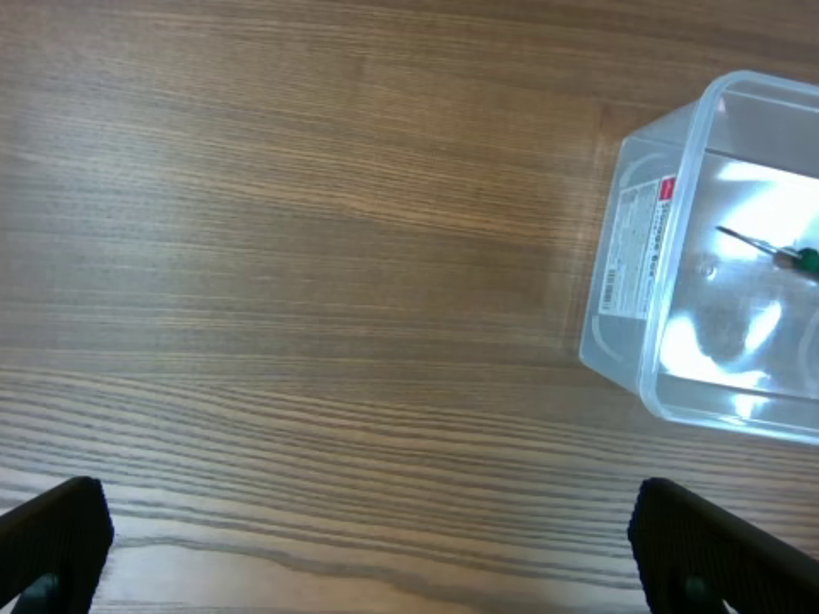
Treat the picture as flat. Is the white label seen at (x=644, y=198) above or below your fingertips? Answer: above
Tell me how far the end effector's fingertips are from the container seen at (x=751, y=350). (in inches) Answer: 16.3 inches
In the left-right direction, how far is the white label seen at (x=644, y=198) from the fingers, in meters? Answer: right 0.162 meters
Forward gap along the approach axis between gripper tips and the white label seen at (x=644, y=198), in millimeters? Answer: 256 millimeters
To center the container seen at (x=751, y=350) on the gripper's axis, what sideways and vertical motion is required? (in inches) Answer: right 10.9 inches, then down 5.2 inches
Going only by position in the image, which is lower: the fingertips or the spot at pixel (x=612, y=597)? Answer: the spot at pixel (x=612, y=597)
